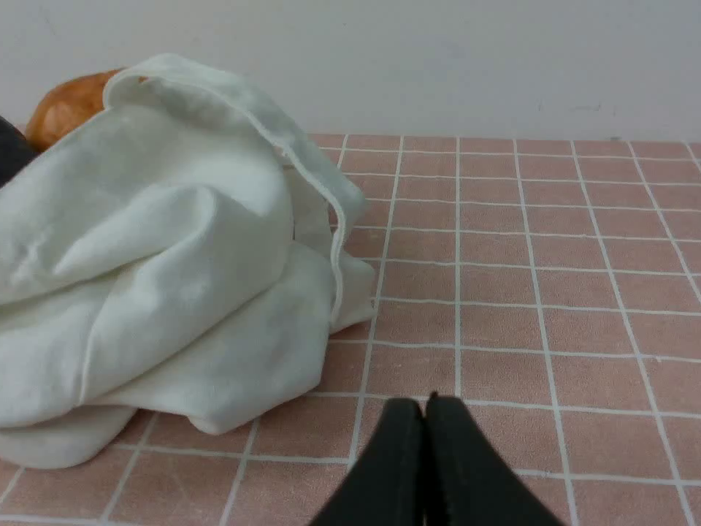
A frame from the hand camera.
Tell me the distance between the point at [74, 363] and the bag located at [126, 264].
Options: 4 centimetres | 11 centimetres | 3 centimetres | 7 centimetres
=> 4 centimetres
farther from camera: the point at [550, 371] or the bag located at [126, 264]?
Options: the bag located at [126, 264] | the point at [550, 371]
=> the point at [550, 371]
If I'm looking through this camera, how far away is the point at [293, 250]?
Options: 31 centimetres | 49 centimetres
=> 31 centimetres
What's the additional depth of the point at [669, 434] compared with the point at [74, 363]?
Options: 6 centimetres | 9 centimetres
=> 6 centimetres
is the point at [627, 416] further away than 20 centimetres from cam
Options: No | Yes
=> Yes
